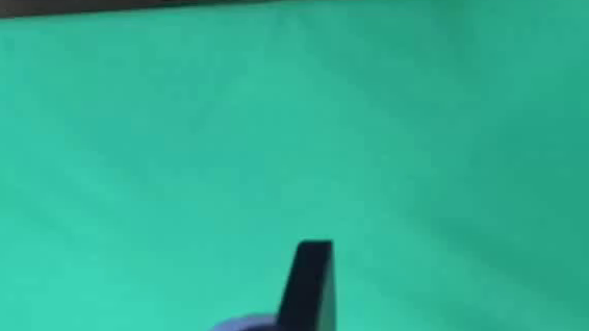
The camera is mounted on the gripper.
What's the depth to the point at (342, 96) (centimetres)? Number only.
53
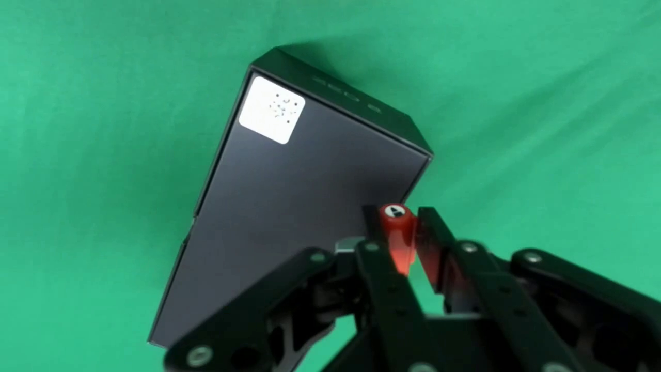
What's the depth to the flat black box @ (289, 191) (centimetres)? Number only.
20
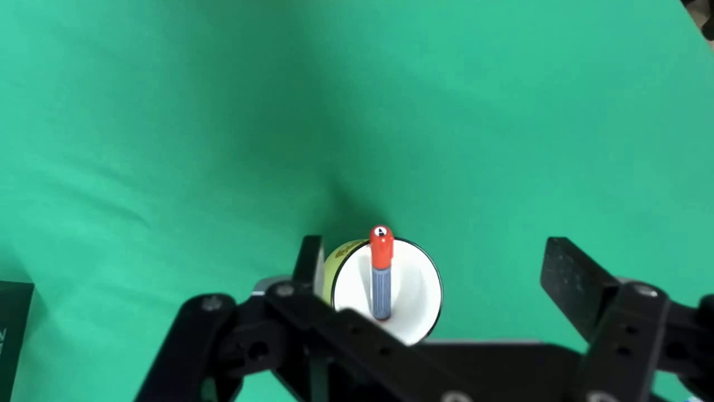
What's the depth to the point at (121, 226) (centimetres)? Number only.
35
